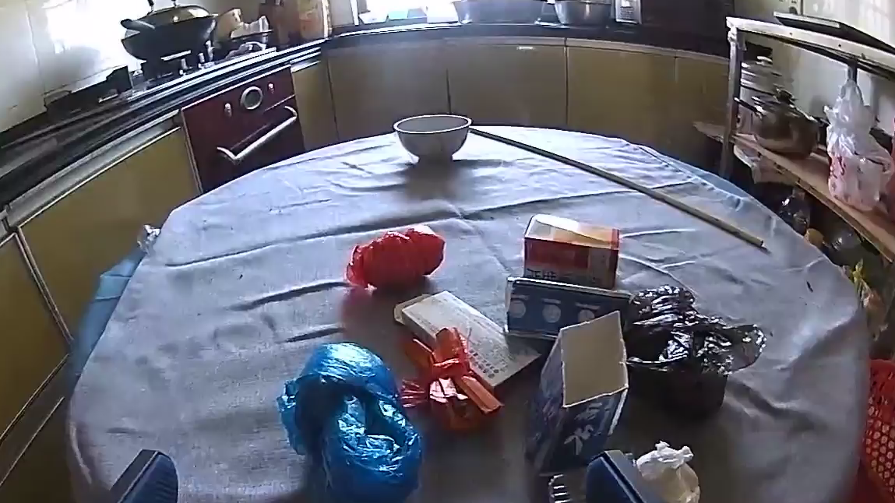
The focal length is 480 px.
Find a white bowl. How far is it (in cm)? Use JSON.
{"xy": [431, 137], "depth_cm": 65.6}
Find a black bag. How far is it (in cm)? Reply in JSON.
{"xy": [685, 351], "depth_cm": 23.8}
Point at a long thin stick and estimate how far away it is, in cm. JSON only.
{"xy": [653, 194], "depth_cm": 53.6}
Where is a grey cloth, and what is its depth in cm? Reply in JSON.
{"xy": [225, 343], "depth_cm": 38.7}
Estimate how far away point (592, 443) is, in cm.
22.9
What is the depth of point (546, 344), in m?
0.320
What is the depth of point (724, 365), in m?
0.222
